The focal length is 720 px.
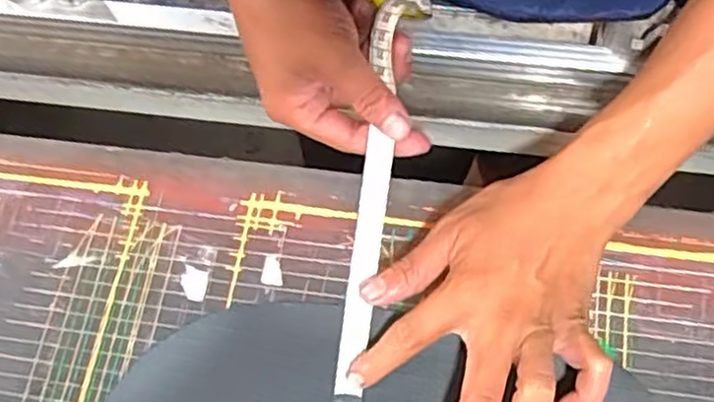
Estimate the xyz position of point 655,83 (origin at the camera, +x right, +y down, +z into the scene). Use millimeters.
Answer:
(154, -61, 361)

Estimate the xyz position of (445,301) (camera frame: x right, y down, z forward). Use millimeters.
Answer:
(46, 52, 371)

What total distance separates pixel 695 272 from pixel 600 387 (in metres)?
0.103

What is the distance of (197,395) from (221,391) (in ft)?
0.043

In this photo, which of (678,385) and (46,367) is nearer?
(678,385)

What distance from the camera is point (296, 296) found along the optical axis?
1.403 ft

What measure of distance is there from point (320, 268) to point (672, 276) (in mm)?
206

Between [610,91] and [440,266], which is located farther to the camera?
[610,91]

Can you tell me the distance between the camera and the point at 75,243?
1.494 ft

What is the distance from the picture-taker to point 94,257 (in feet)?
1.480

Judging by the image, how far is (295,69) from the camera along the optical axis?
380 millimetres

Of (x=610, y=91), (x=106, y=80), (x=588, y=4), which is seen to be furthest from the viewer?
(x=106, y=80)

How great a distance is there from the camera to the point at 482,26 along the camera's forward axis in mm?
479

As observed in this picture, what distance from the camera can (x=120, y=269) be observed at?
44.7cm

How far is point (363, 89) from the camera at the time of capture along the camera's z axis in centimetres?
38.8

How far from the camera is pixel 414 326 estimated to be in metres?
0.382

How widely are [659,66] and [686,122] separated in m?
0.033

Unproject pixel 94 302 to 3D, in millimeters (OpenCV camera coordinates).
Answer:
(-156, 61, 441)

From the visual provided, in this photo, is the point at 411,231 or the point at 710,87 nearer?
the point at 710,87

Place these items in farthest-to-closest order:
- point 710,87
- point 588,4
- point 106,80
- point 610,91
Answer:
1. point 106,80
2. point 610,91
3. point 588,4
4. point 710,87

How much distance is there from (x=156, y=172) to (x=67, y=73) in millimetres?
102

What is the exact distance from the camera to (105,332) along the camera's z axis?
17.10 inches

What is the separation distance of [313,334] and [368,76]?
0.484ft
